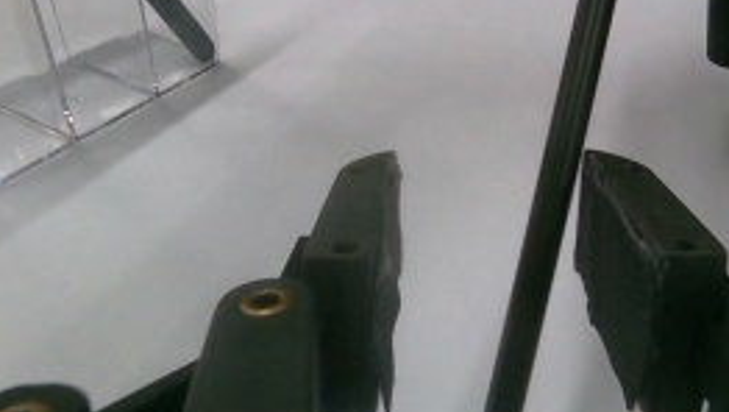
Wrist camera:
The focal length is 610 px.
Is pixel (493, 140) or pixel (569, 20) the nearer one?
Looks like pixel (493, 140).
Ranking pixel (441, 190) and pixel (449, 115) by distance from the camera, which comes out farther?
My answer is pixel (449, 115).
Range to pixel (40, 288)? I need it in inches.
It's 7.6 inches away.
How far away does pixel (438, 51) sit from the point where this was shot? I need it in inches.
12.7 inches from the camera.
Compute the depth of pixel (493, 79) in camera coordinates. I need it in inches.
Somewhere near 11.9 inches.
